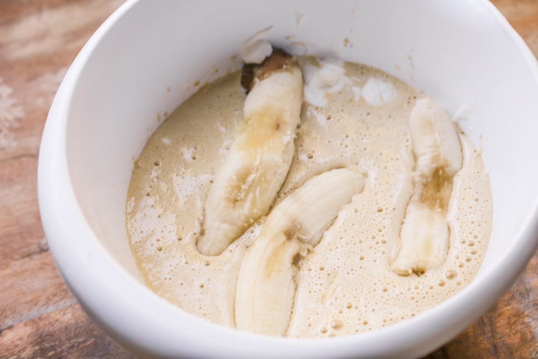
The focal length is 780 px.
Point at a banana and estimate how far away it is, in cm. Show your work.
Pixel: (254, 152)
Edge pixels: (217, 254), (290, 57)
Apparent size = sqrt((290 - 217)**2 + (254 - 57)**2) = 210 px
Real size ~ 13.0 cm
Distance = focal length * real size / apparent size = 780 * 13.0 / 210 = 48.3 cm
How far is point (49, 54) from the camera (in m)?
0.598
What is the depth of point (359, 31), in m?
0.532
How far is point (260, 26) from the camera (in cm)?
53.3
